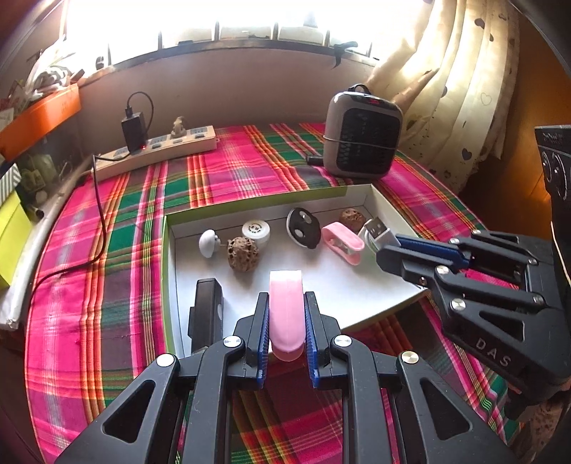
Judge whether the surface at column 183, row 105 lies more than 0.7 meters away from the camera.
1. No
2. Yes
1. No
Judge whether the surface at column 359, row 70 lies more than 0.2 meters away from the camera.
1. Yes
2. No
1. Yes
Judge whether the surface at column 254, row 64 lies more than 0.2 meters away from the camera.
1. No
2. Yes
2. Yes
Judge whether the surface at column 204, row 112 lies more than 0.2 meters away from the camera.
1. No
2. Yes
2. Yes
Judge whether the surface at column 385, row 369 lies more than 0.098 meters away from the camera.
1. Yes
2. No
2. No
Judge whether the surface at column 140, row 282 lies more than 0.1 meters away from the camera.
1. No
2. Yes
2. Yes
